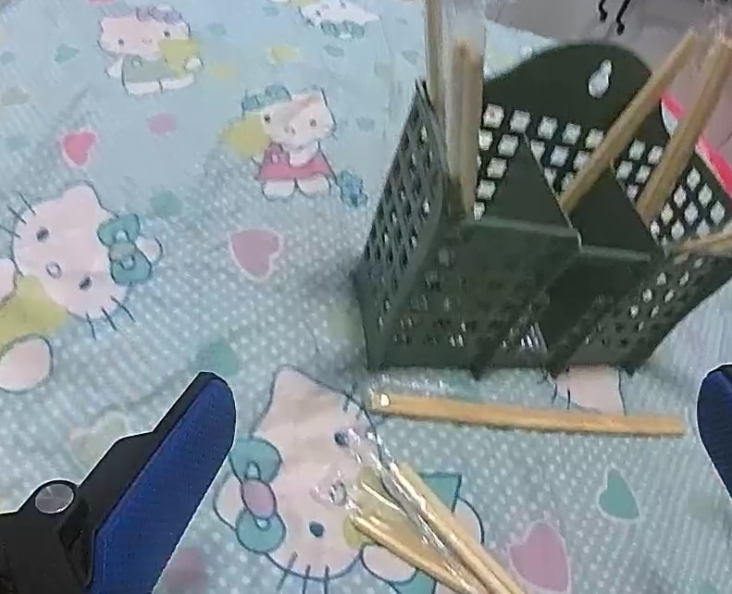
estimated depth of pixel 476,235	21.1 centimeters
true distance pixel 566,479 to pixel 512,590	7.2 centimeters
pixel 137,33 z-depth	40.0 centimeters
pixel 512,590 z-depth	21.5 centimeters
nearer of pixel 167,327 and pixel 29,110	pixel 167,327
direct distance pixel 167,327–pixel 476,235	15.0 centimeters
